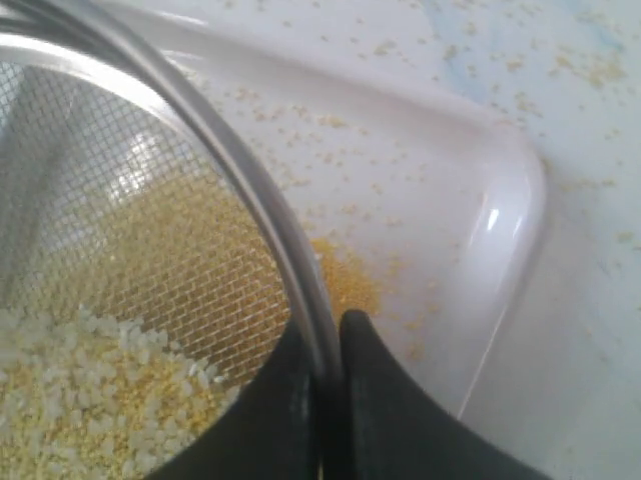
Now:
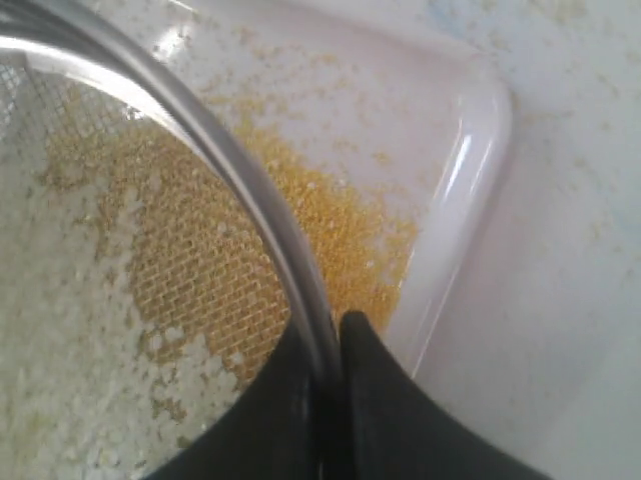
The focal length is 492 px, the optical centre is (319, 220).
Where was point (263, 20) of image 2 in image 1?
[267, 80]
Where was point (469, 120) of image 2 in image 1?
[494, 189]
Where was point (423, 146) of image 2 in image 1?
[442, 217]
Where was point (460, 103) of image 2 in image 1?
[484, 171]
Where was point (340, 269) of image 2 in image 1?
hidden
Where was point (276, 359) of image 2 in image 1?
on the gripper
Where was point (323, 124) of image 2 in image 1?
[330, 192]
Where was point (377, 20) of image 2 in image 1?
[390, 80]
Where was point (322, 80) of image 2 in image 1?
[329, 144]
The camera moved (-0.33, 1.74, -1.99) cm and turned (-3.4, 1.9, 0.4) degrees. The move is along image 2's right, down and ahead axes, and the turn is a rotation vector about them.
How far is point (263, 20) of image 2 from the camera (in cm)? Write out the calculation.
In image 1: (267, 80)
Lens distortion: small
Without the rotation = (267, 80) rotated by (3.4, -1.9, -0.4) degrees = (248, 48)
Parallax in y = 48 − 20 = 28 px
Pixels from centre = 48 − 220 = -172 px
Depth = (focal length × move down − pixels from centre × move ahead) / parallax = (492 × 1.74 − (-172) × (-1.99)) / 28 = (856.08 − 342.28) / 28 = 513.8 / 28 = 18.3 cm
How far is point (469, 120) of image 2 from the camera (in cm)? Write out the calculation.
In image 1: (494, 189)
Lens distortion: small
Without the rotation = (494, 189) rotated by (3.4, -1.9, -0.4) degrees = (476, 159)
Parallax in y = 159 − 120 = 39 px
Pixels from centre = 159 − 220 = -61 px
Depth = (focal length × move down − pixels from centre × move ahead) / parallax = (492 × 1.74 − (-61) × (-1.99)) / 39 = (856.08 − 121.39) / 39 = 734.69 / 39 = 18.8 cm
